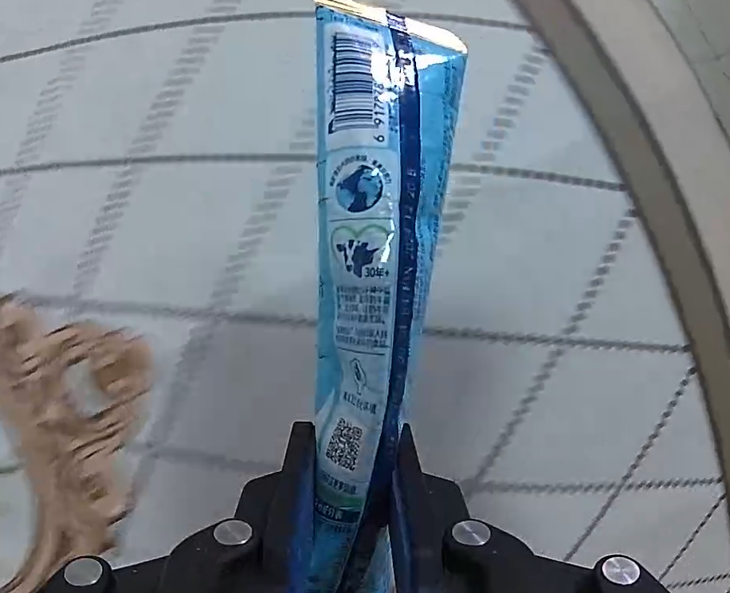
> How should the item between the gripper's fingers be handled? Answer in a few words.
Grip gently, without squeezing hard.
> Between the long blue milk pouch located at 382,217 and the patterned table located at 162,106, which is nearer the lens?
long blue milk pouch
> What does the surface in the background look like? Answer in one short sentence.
It is a pale surface with a pattern of crossing grey lines and a curved tan edge.
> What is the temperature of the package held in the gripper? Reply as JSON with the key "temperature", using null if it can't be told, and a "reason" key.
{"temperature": null, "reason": "Temperature can't be told from the photo."}
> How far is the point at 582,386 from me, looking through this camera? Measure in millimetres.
168
